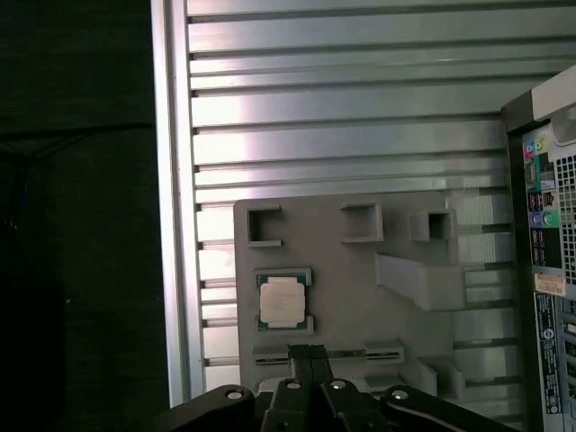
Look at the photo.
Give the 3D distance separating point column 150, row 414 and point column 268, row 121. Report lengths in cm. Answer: ~119.3 centimetres.
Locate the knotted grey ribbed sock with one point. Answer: No knotted grey ribbed sock in view.
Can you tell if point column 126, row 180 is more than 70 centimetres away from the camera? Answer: Yes.
